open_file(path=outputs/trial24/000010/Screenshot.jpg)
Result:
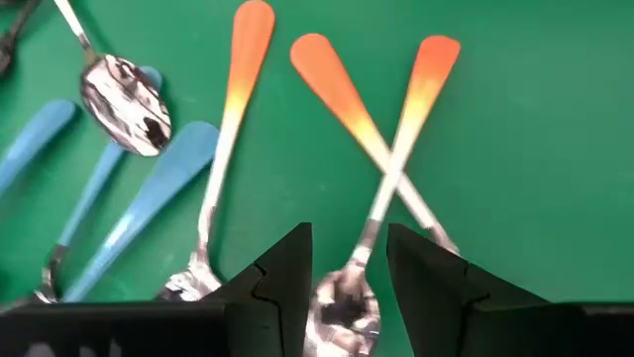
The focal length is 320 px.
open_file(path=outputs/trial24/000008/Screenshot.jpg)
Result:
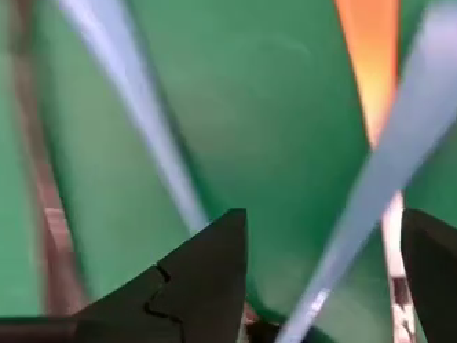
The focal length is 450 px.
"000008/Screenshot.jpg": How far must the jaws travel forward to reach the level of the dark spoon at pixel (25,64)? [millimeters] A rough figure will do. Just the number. 39
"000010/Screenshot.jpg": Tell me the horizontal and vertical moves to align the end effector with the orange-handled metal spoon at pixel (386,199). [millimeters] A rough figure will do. 19 right, 0 up
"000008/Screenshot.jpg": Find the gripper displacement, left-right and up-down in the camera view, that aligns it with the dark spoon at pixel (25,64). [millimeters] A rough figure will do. 89 left, 34 up
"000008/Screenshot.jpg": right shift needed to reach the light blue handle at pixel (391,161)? yes
